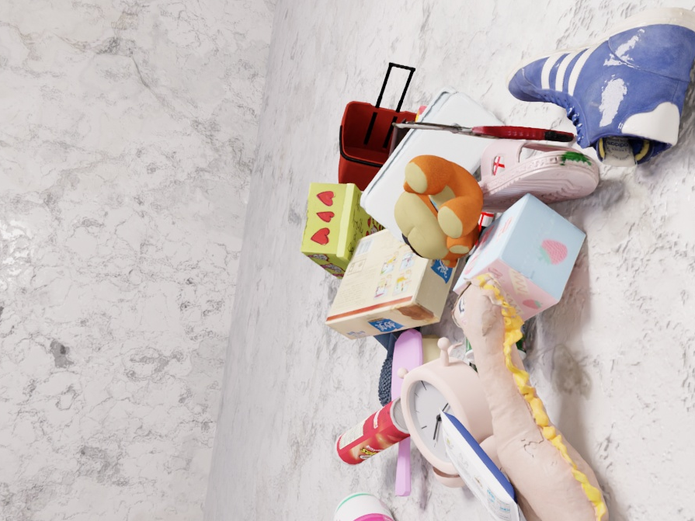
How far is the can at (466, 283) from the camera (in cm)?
81.0
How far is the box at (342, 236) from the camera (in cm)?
118.6
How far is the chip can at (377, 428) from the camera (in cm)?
98.2
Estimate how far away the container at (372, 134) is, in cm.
114.3
